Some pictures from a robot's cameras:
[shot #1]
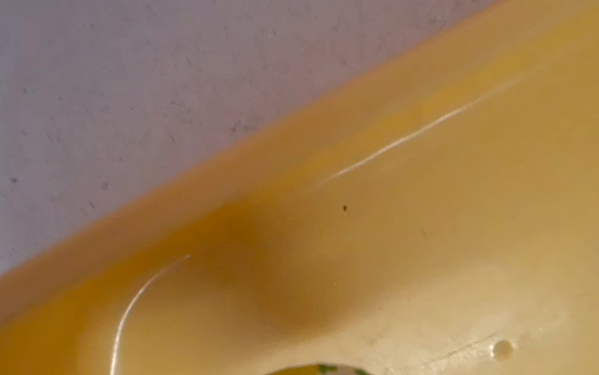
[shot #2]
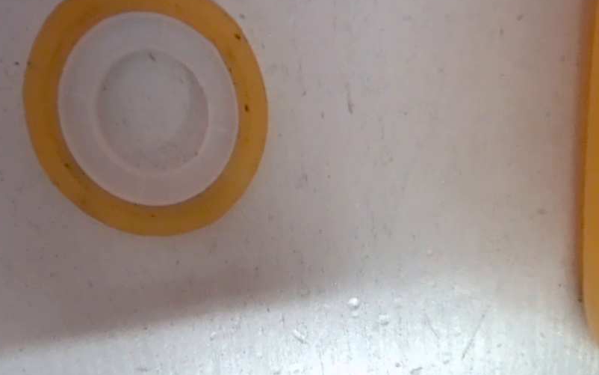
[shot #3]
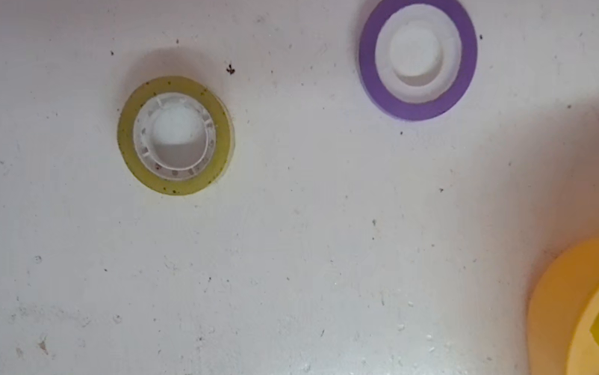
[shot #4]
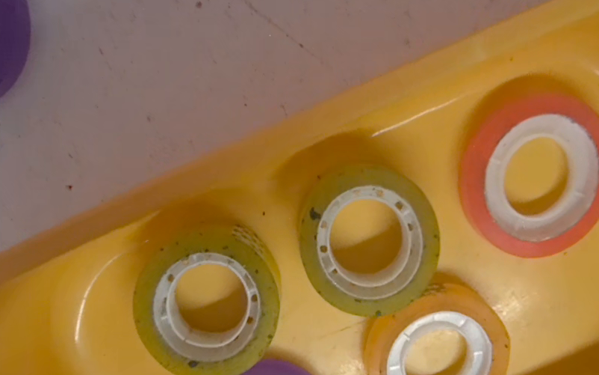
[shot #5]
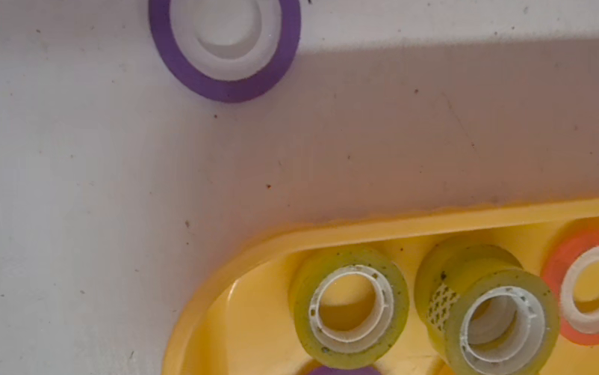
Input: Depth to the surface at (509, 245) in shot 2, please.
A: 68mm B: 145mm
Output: B
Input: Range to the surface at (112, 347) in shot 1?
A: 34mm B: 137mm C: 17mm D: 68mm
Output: B
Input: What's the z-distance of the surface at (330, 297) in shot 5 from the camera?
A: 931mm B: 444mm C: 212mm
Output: C
